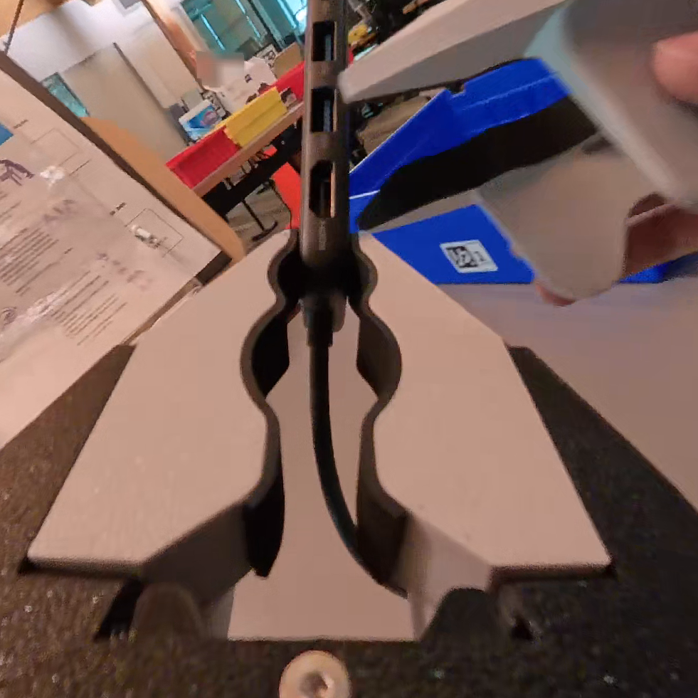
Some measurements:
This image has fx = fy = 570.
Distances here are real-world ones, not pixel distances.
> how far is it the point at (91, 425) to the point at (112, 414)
3 millimetres
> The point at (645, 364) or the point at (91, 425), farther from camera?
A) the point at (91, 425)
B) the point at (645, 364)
B)
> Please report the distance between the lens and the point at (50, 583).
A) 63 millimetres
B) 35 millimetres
A)
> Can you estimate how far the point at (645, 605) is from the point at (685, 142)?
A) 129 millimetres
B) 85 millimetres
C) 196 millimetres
B)
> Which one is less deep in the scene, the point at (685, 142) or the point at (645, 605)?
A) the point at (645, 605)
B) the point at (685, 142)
A)
